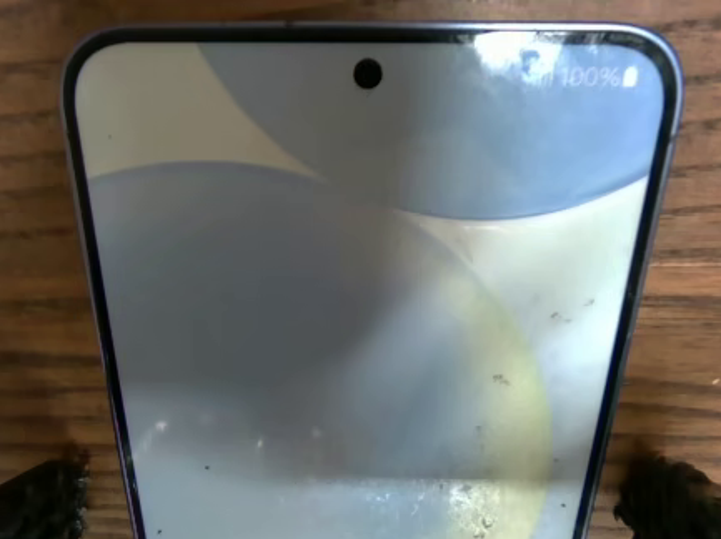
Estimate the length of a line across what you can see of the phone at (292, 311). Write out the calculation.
Real span ≈ 8.3 cm
Opposite edges: (95, 311), (635, 311)
Span in the image = 635 - 95 = 540 px
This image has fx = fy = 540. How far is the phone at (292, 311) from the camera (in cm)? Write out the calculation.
Distance from the camera = focal length · real span / span in the image = 540 · 8.3 / 540 = 8.3 cm
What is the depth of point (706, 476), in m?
0.096
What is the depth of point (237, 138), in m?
0.076
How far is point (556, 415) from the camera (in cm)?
8.8
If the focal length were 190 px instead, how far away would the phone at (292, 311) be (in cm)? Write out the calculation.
Distance from the camera = focal length · real span / span in the image = 190 · 8.3 / 540 = 2.9 cm
